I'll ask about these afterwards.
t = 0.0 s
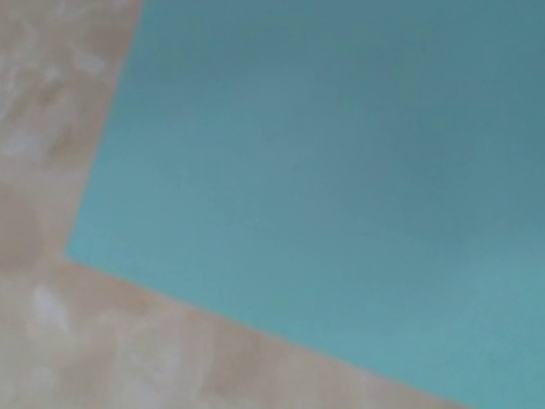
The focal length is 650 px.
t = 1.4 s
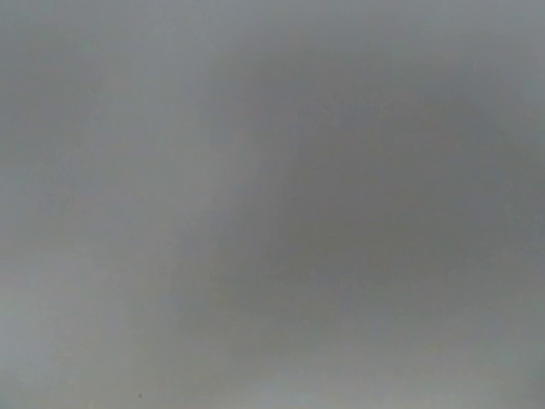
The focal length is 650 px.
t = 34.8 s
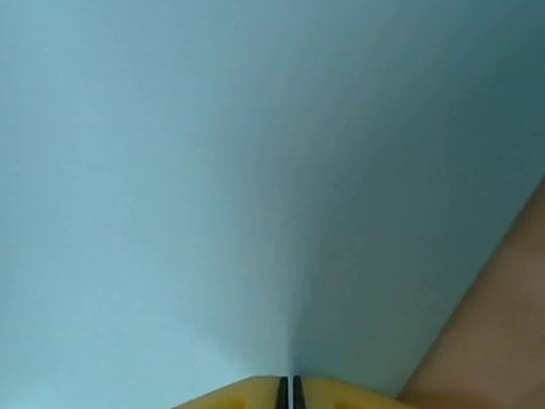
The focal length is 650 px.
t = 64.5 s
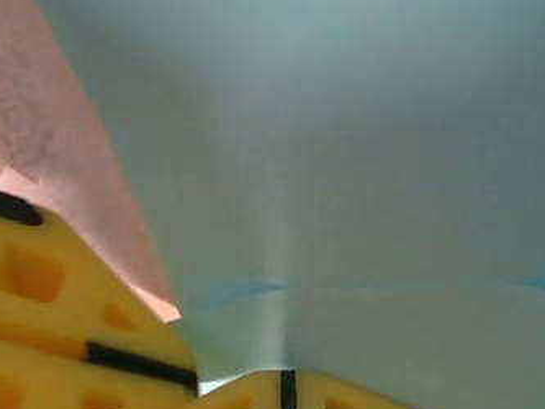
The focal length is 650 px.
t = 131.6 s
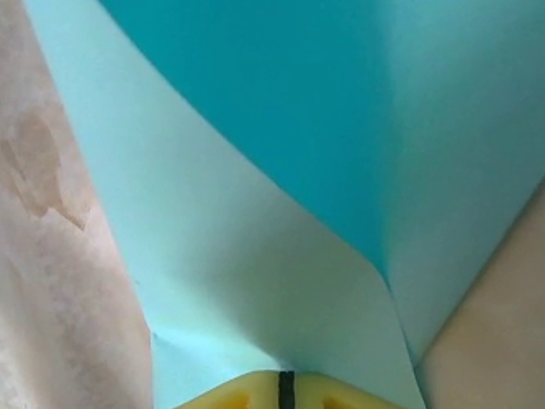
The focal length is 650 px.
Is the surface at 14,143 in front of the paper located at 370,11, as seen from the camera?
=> No
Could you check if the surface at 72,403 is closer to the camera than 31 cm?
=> Yes
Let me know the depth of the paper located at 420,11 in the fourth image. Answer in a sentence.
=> Measured from the camera, the paper located at 420,11 in the fourth image is 6 cm away.
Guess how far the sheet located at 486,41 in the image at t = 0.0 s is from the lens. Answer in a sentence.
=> The sheet located at 486,41 in the image at t = 0.0 s appears at a camera distance of 18 cm.
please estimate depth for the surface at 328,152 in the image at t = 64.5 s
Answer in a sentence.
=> The surface at 328,152 in the image at t = 64.5 s lies at roughly 7 cm from the camera.
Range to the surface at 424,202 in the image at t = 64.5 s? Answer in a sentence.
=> The surface at 424,202 in the image at t = 64.5 s lies at roughly 7 cm from the camera.
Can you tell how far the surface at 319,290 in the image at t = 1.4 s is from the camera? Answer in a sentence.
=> The distance from the camera to the surface at 319,290 in the image at t = 1.4 s is 9 cm.
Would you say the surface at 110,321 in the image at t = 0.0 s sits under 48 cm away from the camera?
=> Yes
